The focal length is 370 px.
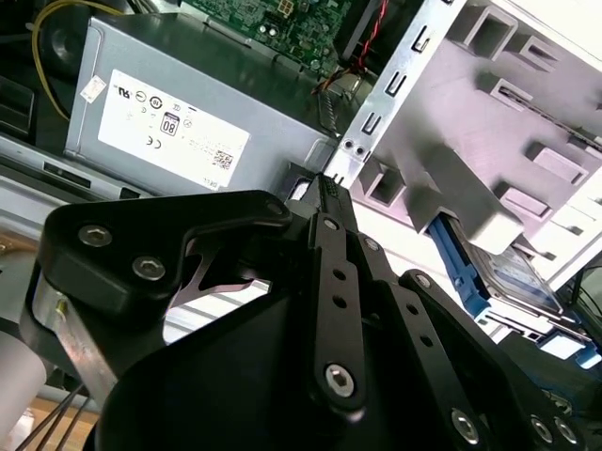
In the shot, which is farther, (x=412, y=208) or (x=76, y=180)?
(x=412, y=208)

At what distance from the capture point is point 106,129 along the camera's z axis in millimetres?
207

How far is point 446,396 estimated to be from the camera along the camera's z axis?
0.069 metres

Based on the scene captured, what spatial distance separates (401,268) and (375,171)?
0.498 ft

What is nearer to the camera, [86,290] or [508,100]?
[86,290]

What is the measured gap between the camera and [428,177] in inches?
14.93

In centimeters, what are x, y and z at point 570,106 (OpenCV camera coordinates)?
(24.8, -10.7, 33.7)

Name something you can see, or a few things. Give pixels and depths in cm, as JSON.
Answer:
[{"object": "blue-edged disk", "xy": [514, 273], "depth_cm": 31.6}]

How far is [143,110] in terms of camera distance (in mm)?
202

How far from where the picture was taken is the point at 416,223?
1.246 feet

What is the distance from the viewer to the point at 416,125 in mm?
354

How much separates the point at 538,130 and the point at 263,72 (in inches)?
10.49

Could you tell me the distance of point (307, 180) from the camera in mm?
209

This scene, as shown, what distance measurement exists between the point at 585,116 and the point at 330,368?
398 millimetres

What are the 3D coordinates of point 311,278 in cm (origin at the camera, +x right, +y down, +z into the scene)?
(0.3, 1.3, 9.0)

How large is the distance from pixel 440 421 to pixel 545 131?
14.73 inches

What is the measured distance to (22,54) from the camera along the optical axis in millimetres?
316

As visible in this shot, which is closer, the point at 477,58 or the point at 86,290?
the point at 86,290
